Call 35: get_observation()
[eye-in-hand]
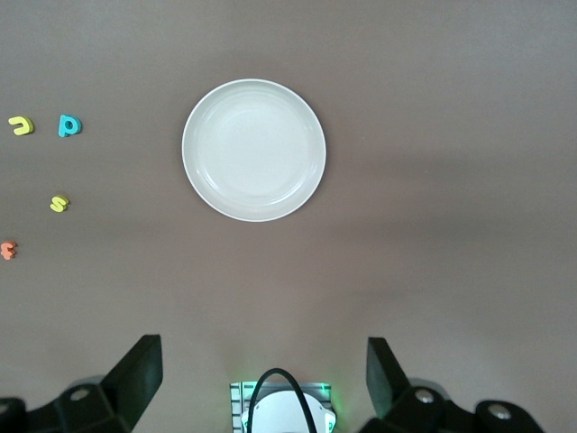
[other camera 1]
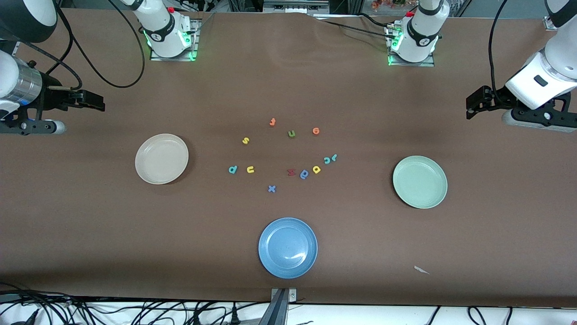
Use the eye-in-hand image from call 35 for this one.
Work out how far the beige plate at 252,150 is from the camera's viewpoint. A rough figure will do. The depth is 500 mm.
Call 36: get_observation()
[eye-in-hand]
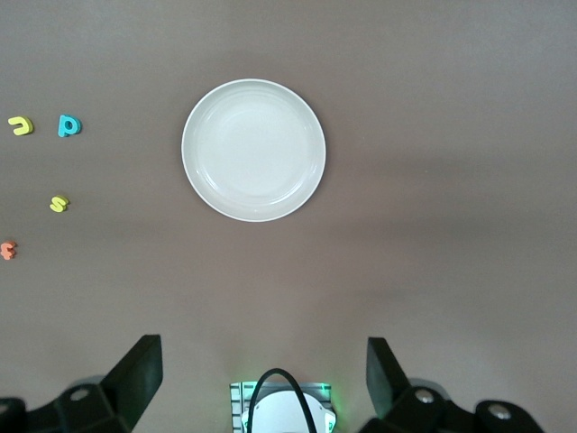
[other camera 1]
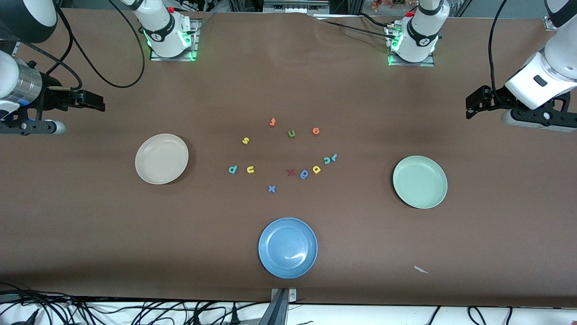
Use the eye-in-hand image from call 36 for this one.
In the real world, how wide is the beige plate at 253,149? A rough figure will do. 201 mm, roughly.
